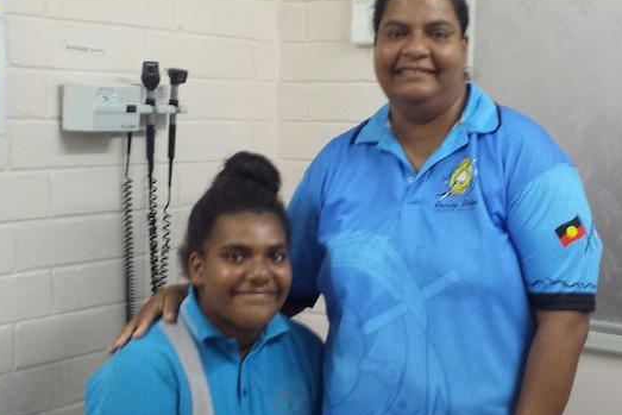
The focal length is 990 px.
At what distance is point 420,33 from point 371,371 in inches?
22.2

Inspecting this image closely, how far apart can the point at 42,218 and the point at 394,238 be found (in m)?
0.93

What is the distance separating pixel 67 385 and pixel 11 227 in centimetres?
41

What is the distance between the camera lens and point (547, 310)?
60.8 inches

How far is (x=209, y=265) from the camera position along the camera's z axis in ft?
5.39

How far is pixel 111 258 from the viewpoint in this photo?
2.36 meters

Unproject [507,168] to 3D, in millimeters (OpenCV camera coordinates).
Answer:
(316, -63, 1585)

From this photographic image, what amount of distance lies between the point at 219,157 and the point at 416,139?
104 centimetres

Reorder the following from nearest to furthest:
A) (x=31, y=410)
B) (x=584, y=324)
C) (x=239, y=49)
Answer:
(x=584, y=324), (x=31, y=410), (x=239, y=49)

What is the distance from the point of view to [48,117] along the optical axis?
86.1 inches

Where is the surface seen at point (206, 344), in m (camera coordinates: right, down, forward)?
(-0.17, 0.23, 1.64)

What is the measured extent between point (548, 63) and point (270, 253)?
3.27ft

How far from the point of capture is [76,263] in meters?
2.27

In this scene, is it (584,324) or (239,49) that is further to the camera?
(239,49)

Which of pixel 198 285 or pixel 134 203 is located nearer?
pixel 198 285

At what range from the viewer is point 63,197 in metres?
2.23

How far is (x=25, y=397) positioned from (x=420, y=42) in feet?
3.95

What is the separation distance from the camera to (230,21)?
8.64 ft

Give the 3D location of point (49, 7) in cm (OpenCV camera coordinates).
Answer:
(-57, -43, 217)

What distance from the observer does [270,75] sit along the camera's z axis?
9.10 ft

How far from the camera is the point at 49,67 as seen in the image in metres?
2.18

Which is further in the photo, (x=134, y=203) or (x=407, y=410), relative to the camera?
(x=134, y=203)

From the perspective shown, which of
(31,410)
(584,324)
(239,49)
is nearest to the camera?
(584,324)
